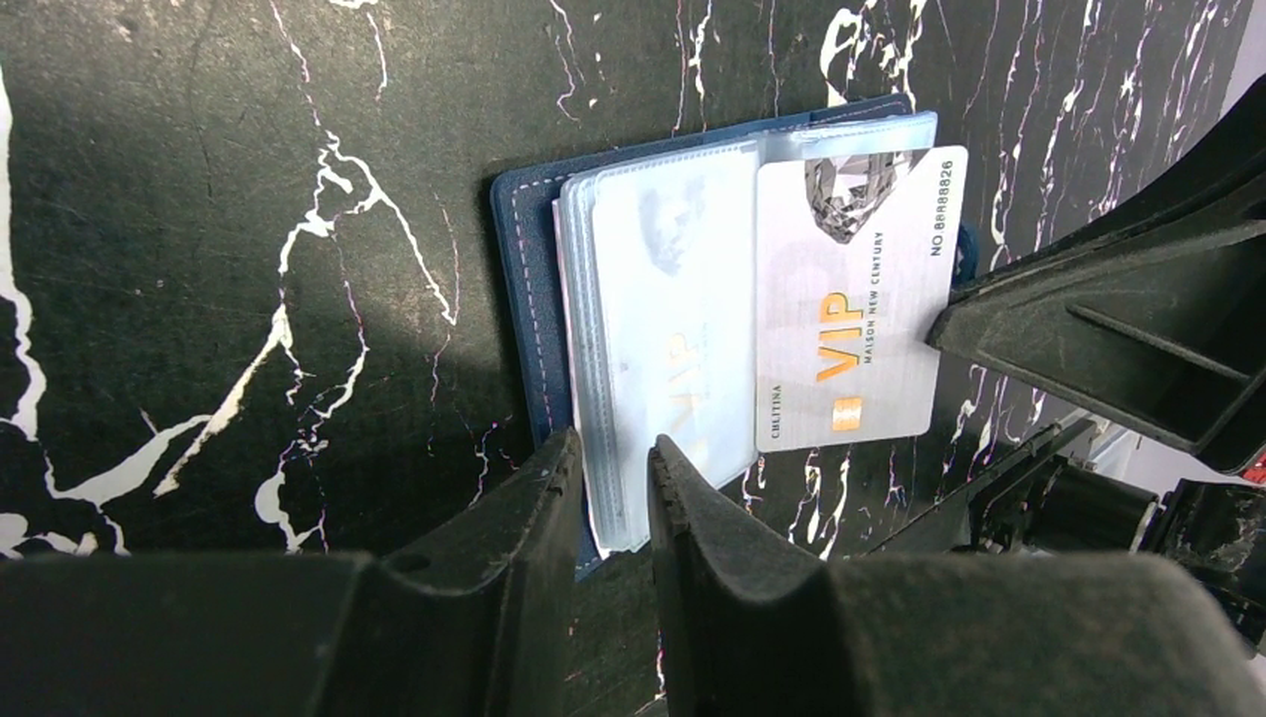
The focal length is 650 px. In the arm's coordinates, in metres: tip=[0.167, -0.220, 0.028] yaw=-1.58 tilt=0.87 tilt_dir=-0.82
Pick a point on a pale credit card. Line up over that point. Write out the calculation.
Pale credit card: pixel (854, 212)
Spot straight below the gripper: (604, 437)
Gap right in the picture ≈ 0.071 m
Gap up in the picture ≈ 0.049 m
Picture right, in the arm's axes = (cos(yaw), sin(yaw)) = (cos(-1.58), sin(-1.58)) = (-0.009, -1.000)
Picture up, in the arm's axes = (-sin(yaw), cos(yaw)) = (1.000, -0.009)
Move = gap right × picture right + gap up × picture up = 0.071 × (-0.009, -1.000) + 0.049 × (1.000, -0.009) = (0.048, -0.071) m
New position = tip + move = (0.167, -0.220) + (0.048, -0.071) = (0.215, -0.291) m
Distance to move = √(0.048² + (-0.071)²) = 0.086 m
Already lined up (within 0.02 m)? 0.086 ≥ 0.02, so no
